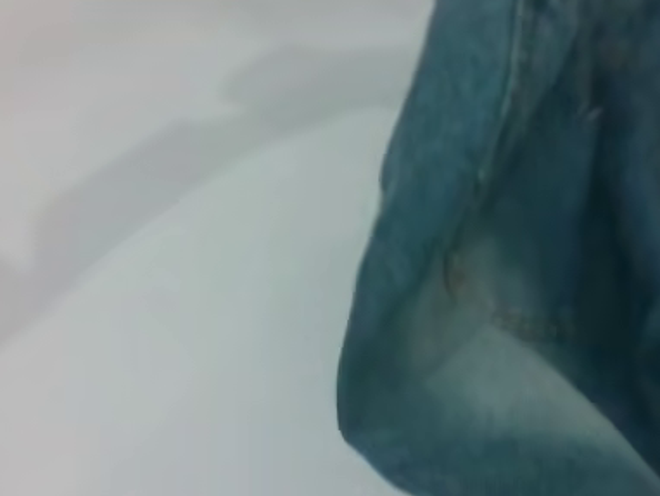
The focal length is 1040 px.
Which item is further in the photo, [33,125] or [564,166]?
[33,125]

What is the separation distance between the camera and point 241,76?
24.52 inches

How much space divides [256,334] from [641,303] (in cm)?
16.5

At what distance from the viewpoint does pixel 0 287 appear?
0.522 m

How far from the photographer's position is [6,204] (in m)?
0.575

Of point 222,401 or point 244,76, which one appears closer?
point 222,401

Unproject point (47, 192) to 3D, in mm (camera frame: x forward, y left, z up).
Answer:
(576, 149, 29)

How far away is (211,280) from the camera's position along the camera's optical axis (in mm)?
492

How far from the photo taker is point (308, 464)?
1.308 ft

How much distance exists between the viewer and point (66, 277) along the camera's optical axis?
20.39 inches

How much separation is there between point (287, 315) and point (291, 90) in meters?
0.181

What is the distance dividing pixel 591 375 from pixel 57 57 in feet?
1.417

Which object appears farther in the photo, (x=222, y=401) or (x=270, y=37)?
(x=270, y=37)

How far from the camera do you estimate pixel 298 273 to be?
0.482m

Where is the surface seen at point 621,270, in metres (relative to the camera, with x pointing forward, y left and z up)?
(0.425, -0.120, -0.009)

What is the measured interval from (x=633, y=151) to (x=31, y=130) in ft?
1.152

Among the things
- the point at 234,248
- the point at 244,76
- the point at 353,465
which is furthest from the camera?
the point at 244,76

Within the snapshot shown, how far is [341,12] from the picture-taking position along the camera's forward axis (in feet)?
2.150

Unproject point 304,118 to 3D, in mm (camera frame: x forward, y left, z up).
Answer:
(576, 13, 71)

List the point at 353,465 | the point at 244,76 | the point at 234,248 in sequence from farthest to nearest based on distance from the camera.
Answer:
the point at 244,76
the point at 234,248
the point at 353,465

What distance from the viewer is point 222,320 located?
0.470 metres

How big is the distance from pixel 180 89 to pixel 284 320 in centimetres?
21.9

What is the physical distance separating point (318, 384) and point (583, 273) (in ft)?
0.390
